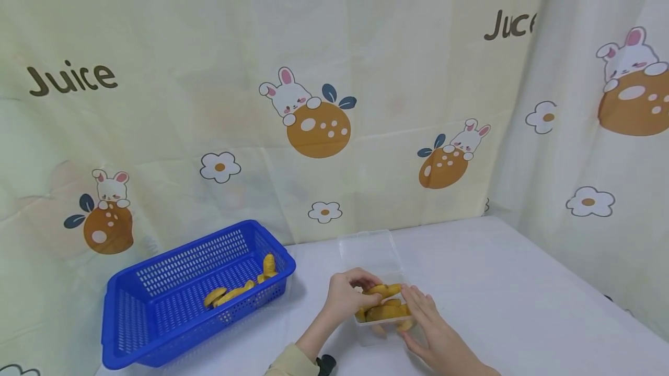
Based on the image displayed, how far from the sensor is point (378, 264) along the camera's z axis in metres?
0.636

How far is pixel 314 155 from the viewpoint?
57.6 centimetres

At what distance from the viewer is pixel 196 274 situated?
0.670 metres

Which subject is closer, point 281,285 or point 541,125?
point 281,285

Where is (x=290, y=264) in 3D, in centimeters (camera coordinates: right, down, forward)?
(-7.1, 18.3, 55.6)

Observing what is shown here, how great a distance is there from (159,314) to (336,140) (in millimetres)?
588

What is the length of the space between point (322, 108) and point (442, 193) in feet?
1.396

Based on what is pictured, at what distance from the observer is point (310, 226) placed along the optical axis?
2.372 ft

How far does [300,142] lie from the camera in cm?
55.4

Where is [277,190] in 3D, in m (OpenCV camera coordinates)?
(-0.113, 0.007, 0.637)

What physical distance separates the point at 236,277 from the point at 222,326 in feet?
0.505

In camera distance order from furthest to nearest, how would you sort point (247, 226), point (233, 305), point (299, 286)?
1. point (247, 226)
2. point (299, 286)
3. point (233, 305)

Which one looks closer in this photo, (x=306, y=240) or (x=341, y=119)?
(x=341, y=119)

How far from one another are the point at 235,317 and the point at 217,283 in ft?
0.486

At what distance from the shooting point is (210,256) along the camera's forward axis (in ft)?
2.245

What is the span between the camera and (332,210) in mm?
677

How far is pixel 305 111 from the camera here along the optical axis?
0.514m

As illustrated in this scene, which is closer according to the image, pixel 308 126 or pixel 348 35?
pixel 348 35

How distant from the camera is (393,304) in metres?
0.491

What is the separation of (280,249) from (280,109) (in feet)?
1.135

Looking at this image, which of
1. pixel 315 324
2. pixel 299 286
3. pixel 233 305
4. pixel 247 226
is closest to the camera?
pixel 315 324

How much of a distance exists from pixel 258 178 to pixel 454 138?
0.480 metres

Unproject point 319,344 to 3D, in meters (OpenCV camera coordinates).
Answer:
(-0.006, 0.268, 0.397)
